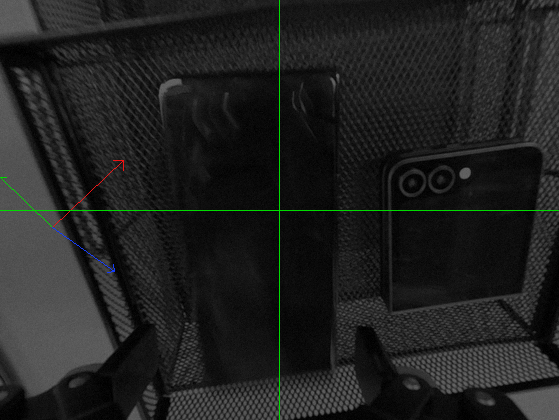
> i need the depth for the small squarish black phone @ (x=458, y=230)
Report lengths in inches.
6.3in
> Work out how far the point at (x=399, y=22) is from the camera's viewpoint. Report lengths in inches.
9.9in
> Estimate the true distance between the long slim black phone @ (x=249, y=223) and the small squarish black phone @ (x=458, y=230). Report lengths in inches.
4.0in
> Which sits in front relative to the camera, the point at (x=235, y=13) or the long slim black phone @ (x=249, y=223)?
the point at (x=235, y=13)
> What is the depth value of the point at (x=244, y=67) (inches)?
6.2in
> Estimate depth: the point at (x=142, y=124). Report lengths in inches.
6.8in
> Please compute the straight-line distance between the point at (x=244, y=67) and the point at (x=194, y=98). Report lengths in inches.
1.2in
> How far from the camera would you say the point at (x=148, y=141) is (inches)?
7.2in
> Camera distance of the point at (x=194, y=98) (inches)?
5.7in
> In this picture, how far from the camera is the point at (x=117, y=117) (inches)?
6.4in
